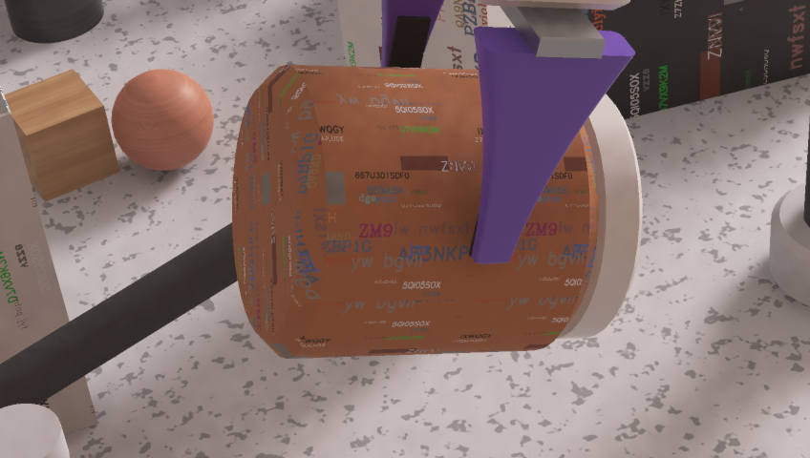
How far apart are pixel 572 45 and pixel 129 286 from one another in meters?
0.324

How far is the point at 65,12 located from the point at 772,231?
18.92 inches

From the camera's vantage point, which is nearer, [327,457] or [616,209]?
[616,209]

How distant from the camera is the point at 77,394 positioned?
839 millimetres

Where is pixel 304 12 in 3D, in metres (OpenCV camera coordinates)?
(-0.064, -0.136, 1.128)

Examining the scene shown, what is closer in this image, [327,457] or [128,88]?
[327,457]

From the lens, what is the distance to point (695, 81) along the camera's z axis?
100.5 centimetres

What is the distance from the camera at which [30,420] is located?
0.574 m

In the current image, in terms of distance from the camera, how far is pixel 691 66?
99.8cm

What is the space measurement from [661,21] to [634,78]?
37 millimetres

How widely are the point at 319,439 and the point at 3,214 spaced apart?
181 mm

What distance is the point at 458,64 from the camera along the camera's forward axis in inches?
32.75

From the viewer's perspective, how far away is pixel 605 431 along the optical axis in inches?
32.30

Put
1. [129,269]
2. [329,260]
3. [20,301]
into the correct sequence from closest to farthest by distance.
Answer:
[329,260]
[20,301]
[129,269]

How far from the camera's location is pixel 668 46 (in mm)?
985

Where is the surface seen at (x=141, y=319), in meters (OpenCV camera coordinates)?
(-0.107, 0.037, 0.725)

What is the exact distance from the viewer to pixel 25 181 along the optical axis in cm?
76.2
